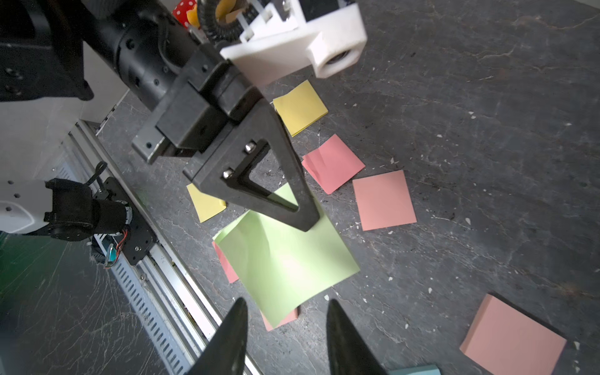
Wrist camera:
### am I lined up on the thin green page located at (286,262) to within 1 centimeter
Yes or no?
No

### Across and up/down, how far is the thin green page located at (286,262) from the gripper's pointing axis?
It's 0.3 centimeters left and 2.4 centimeters down.

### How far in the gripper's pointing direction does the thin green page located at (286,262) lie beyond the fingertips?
5.1 centimeters along the approach axis.

